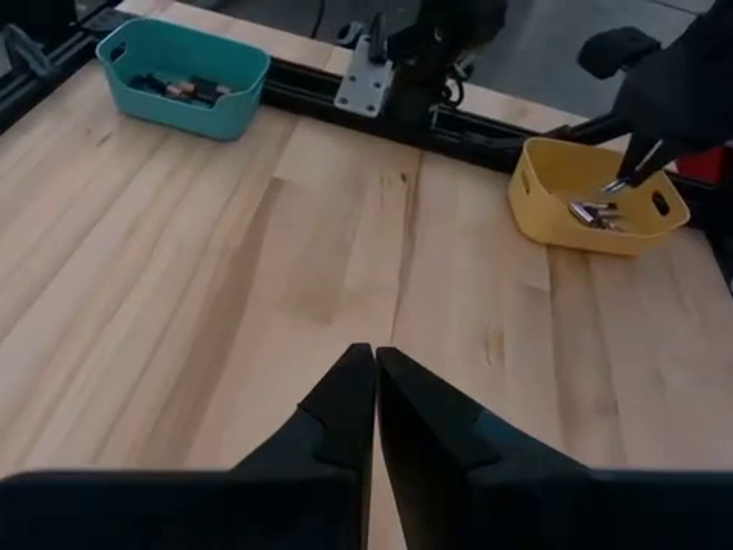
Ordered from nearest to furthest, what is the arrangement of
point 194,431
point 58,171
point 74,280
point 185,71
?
point 194,431 < point 74,280 < point 58,171 < point 185,71

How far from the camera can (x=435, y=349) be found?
39.1 cm

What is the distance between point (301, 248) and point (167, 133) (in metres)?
0.193

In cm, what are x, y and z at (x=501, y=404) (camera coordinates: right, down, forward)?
(9.9, 9.6, 37.4)

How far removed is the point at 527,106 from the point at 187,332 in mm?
554

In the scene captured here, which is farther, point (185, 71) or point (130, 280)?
point (185, 71)

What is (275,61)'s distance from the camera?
1.927 feet

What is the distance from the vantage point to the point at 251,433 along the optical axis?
0.311m

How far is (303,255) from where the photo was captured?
16.51 inches

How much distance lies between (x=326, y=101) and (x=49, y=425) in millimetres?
420

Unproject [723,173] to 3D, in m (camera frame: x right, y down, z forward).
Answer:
(0.389, -0.111, 0.572)

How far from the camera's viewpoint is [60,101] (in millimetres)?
475

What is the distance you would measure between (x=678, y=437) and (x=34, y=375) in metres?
0.465

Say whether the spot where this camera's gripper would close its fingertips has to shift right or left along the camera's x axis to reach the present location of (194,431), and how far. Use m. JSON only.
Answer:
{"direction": "left", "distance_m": 0.110}

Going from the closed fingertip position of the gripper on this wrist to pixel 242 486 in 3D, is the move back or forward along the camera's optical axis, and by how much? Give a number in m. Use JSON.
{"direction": "back", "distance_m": 0.077}

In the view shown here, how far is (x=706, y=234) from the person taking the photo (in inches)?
23.10

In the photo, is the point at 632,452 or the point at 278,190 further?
the point at 278,190

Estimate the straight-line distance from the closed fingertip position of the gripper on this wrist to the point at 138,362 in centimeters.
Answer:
26.6

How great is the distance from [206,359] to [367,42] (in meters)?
0.419

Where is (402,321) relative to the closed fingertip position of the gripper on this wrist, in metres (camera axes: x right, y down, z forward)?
(0.027, 0.017, 0.290)

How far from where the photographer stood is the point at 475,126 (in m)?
0.594

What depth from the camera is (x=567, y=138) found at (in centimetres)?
53.8

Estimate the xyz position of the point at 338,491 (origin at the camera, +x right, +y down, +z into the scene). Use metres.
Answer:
(-0.002, 0.015, 0.034)

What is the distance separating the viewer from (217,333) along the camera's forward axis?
35.2cm

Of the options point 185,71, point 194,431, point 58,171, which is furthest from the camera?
point 185,71

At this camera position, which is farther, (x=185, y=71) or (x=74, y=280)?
(x=185, y=71)

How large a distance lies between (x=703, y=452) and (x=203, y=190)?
45.7cm
